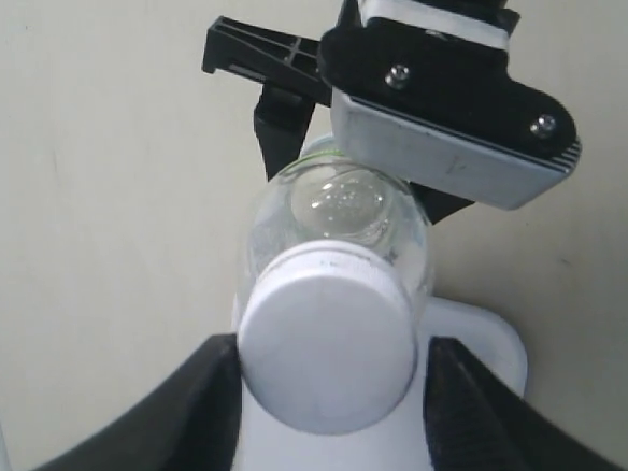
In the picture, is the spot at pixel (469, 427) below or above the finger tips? Below
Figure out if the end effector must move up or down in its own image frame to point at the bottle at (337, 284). Up
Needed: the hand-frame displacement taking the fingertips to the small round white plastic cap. 0.003 m left, 0.013 m up, 0.006 m back
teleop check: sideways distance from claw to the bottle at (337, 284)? 0.001 m left
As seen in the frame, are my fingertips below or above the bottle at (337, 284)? Below
